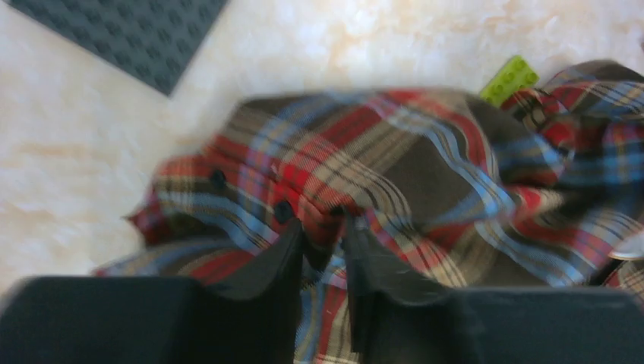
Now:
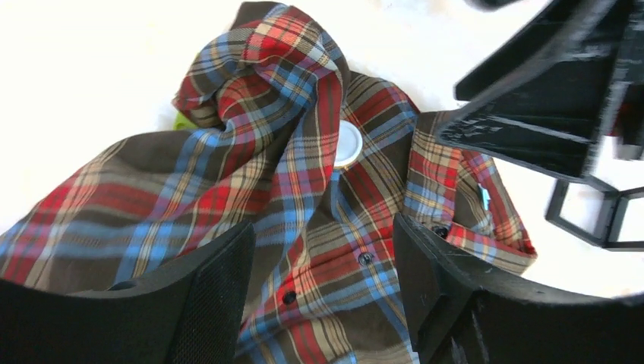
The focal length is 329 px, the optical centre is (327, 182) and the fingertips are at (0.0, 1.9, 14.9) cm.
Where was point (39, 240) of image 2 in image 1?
[386, 109]
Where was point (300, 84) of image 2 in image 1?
[632, 168]
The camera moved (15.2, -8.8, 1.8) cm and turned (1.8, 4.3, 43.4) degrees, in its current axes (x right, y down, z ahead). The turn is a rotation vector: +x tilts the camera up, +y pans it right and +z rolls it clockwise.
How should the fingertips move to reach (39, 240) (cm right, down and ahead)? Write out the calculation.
In image 1: (386, 109)
Lens distortion: small
Corrected for the turn = (386, 109) rotated by (-1.8, -4.3, -43.4) degrees = (301, 108)
Disparity in x = 301 - 39 = 262 px
Pixels from centre = 301 - 327 = -26 px
Depth = (focal length * move right - pixels from centre * move ahead) / disparity = (329 * 15.2 - (-26) * 1.8) / 262 = (5000.8 - (-46.8)) / 262 = 5047.6 / 262 = 19.3 cm
Right of the camera ~ -17.2 cm
Down from the camera ~ 3.5 cm
From the fingertips = (right, down, depth) - fingertips = (-17.2, 3.5, 19.3) - (0.0, 1.9, 14.9) = (-17.2, 1.6, 4.4) cm
Would closing now pinch that exact spot? no
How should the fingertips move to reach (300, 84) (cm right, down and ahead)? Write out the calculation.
In image 1: (632, 168)
Lens distortion: small
Corrected for the turn = (632, 168) rotated by (-1.8, -4.3, -43.4) degrees = (507, -6)
Disparity in x = 507 - 300 = 207 px
Pixels from centre = 507 - 327 = 180 px
Depth = (focal length * move right - pixels from centre * move ahead) / disparity = (329 * 15.2 - 180 * 1.8) / 207 = (5000.8 - 324) / 207 = 4676.8 / 207 = 22.6 cm
Right of the camera = (x - centre x) * depth / focal length = (300 - 327) * 22.6 / 329 = -1.9 cm
Down from the camera = (y - centre y) * depth / focal length = (84 - 182) * 22.6 / 329 = -6.7 cm
From the fingertips = (right, down, depth) - fingertips = (-1.9, -6.7, 22.6) - (0.0, 1.9, 14.9) = (-1.9, -8.6, 7.7) cm
Would closing now pinch that exact spot? no
